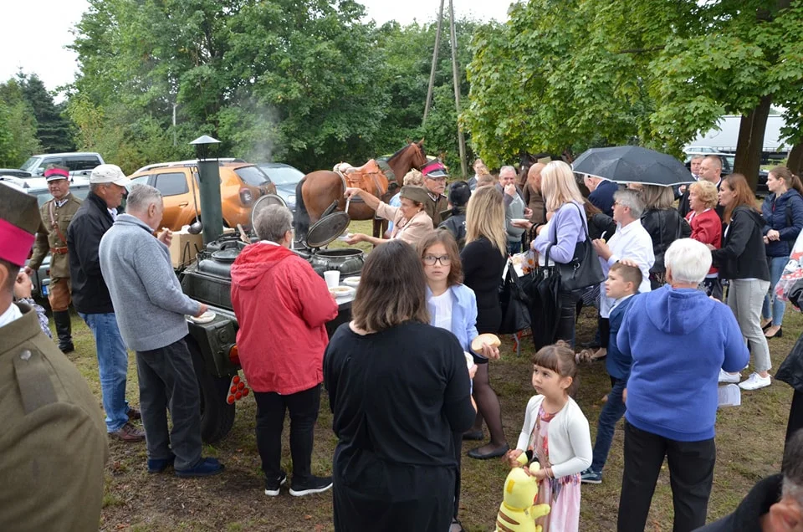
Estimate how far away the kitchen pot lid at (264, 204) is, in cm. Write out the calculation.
Edges: (250, 223), (285, 202)
Actual size ≈ 33.6 cm
Size in the image = √((285 − 250)² + (223 − 202)²) = 41 px
Focal length ≈ 590 px
Distance from the camera = focal length × actual size ÷ size in the image = 590 × 33.6 ÷ 41 = 483.5 cm
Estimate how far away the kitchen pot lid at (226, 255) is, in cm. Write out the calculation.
Edges: (211, 256), (240, 250)
Actual size ≈ 23.7 cm
Size in the image = √((240 − 211)² + (256 − 250)²) = 30 px
Distance from the camera = focal length × actual size ÷ size in the image = 590 × 23.7 ÷ 30 = 466.1 cm
